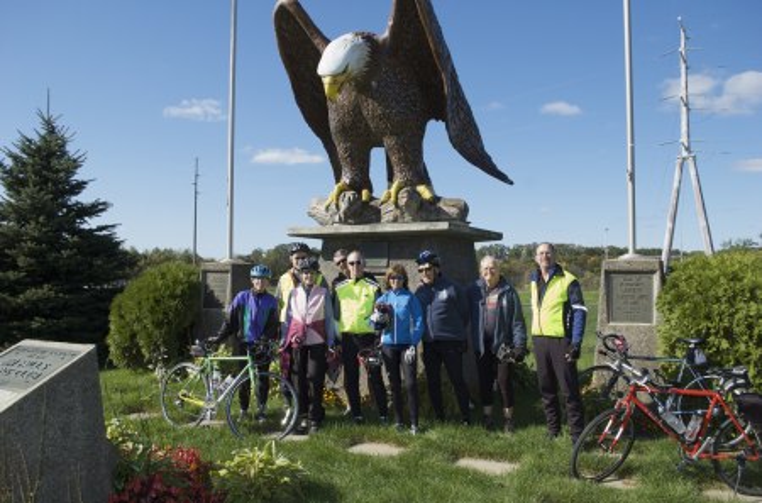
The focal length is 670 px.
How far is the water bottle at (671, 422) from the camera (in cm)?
460.9
